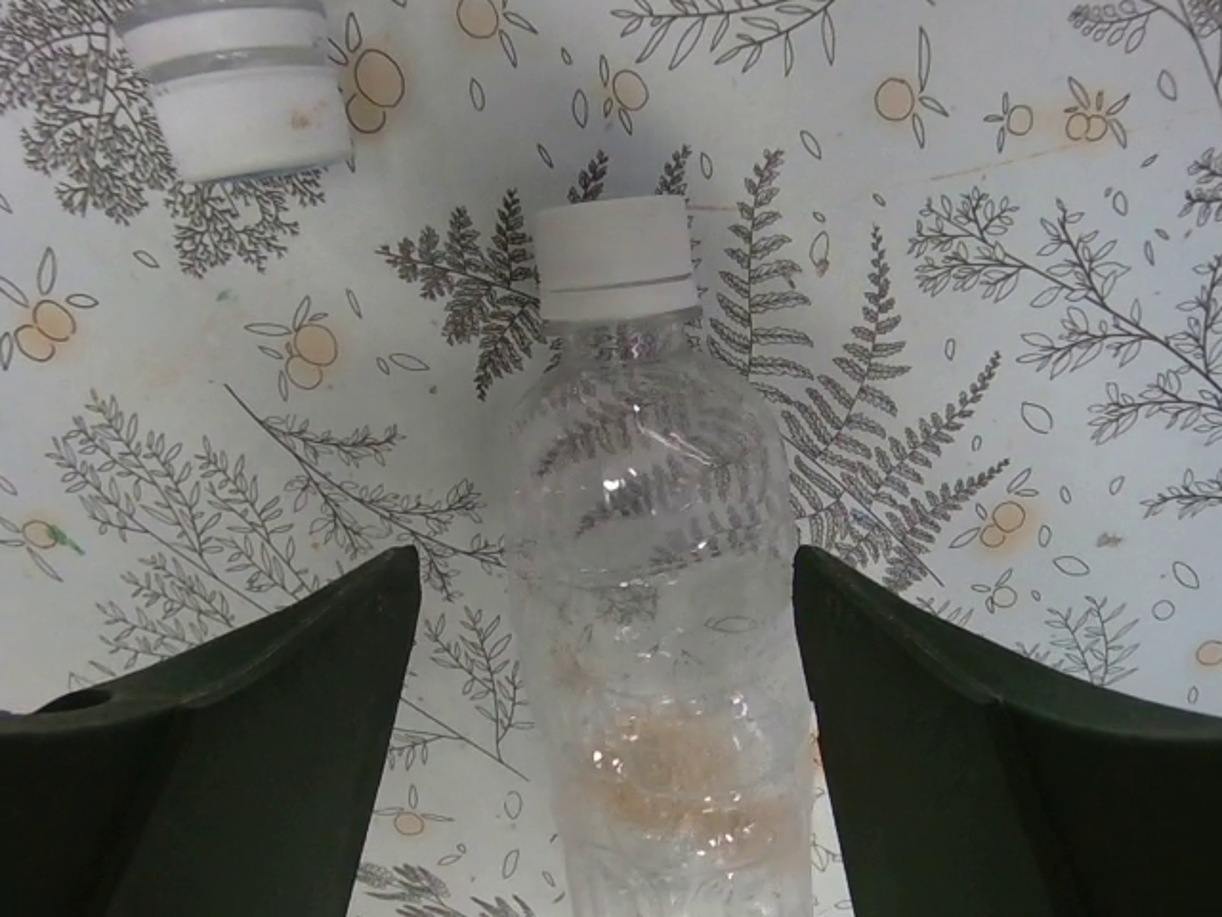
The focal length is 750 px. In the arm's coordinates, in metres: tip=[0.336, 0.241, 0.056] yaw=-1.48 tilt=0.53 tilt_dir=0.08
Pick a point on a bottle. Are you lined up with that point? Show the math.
Bottle: at (652, 545)
Spot straight below the gripper: (606, 500)
Offset right in the image ≈ 0.011 m
Offset up in the image ≈ -0.012 m
Image right, in the arm's axes = (cos(yaw), sin(yaw)) = (cos(-1.48), sin(-1.48)) = (0.091, -0.996)
Image up, in the arm's axes = (-sin(yaw), cos(yaw)) = (0.996, 0.091)
Move = offset right * image right + offset up * image up = 0.011 * (0.091, -0.996) + (-0.012) * (0.996, 0.091) = (-0.011, -0.012) m
Target = tip + move = (0.336, 0.241) + (-0.011, -0.012) = (0.325, 0.229) m
Distance to move = sqrt((-0.011)^2 + (-0.012)^2) = 0.016 m
Lined up (within 0.02 m)? 0.016 < 0.02, so yes
